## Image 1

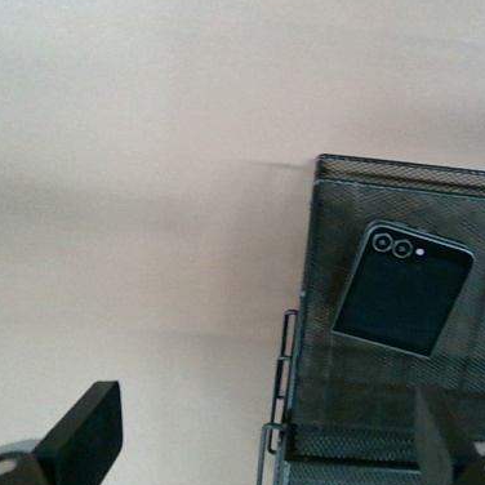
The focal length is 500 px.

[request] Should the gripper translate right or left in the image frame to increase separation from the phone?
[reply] Left.
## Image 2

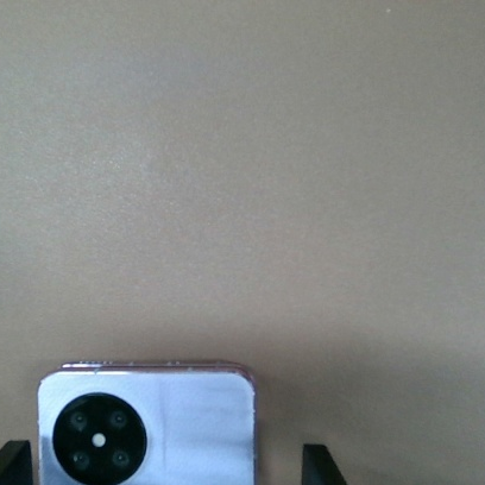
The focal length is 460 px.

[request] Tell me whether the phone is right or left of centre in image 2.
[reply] Left.
